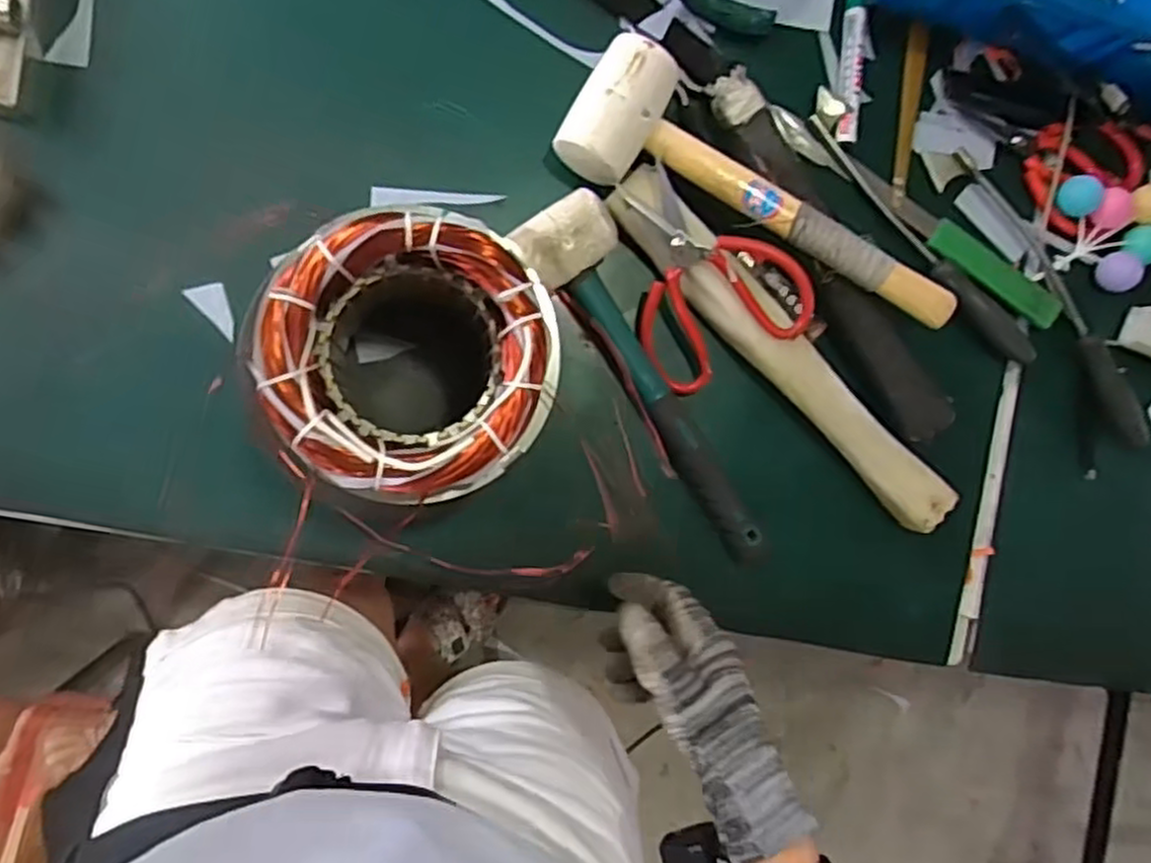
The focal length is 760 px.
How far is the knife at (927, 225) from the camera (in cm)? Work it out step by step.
Edges: (773, 117), (1057, 318)
Physical span across the view ~ 26.2 cm
Span in the image = sqrt((1057 - 773)**2 + (318 - 117)**2) = 348 px
Depth = focal length * physical span / span in the image = 760 * 26.2 / 348 = 57.2 cm
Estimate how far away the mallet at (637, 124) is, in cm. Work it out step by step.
Edges: (605, 49), (937, 329)
Physical span across the view ~ 29.8 cm
Span in the image = sqrt((937 - 605)**2 + (329 - 49)**2) = 434 px
Depth = focal length * physical span / span in the image = 760 * 29.8 / 434 = 52.2 cm
